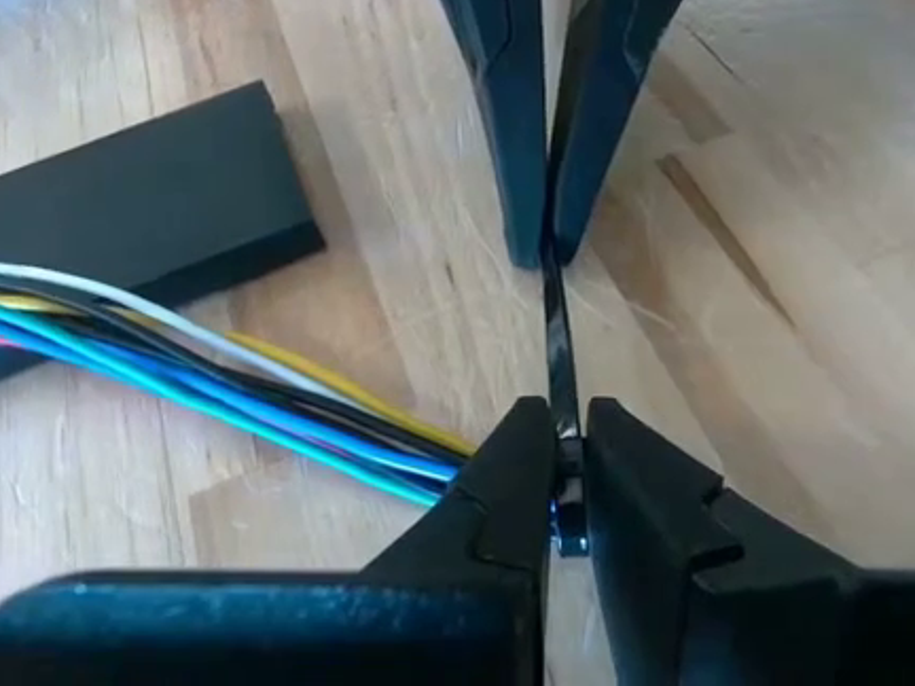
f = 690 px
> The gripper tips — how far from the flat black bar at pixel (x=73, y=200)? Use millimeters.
119mm.
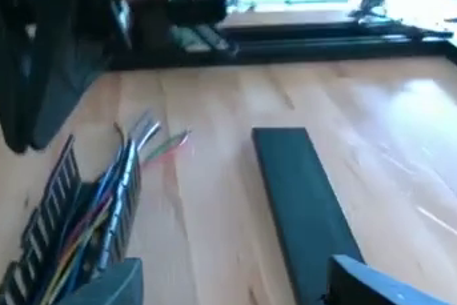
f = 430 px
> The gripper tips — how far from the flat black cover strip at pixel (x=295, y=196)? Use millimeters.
240mm.
